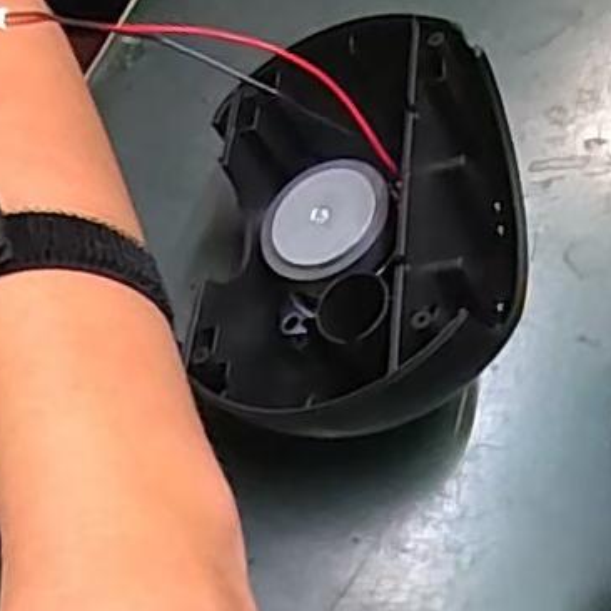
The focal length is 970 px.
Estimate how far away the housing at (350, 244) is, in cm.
30.0
